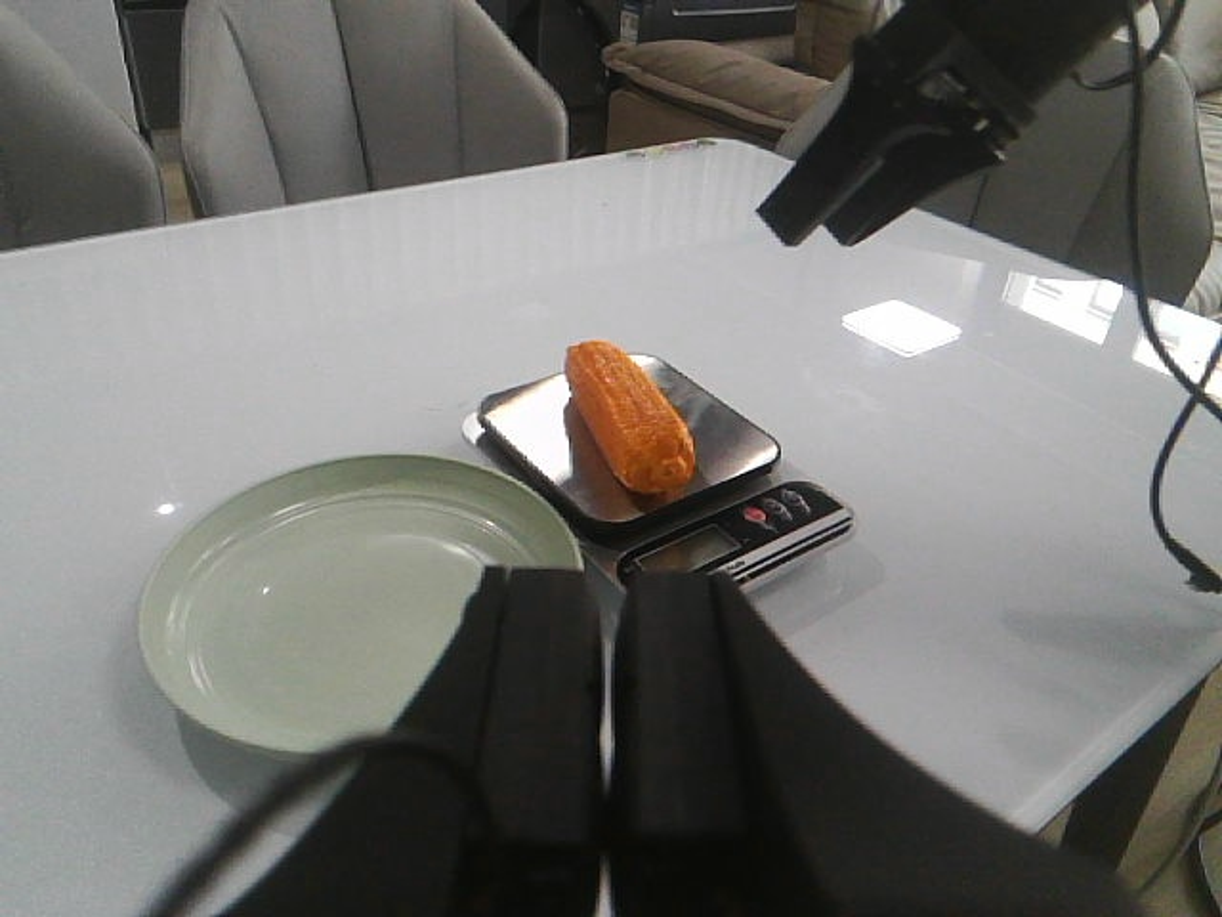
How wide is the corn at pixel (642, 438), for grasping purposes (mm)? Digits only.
43

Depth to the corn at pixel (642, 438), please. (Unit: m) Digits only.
0.470

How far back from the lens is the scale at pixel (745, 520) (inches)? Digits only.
19.7

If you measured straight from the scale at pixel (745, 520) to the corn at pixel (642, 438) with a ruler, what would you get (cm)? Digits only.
7.7

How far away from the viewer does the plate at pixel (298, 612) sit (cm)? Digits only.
44.6

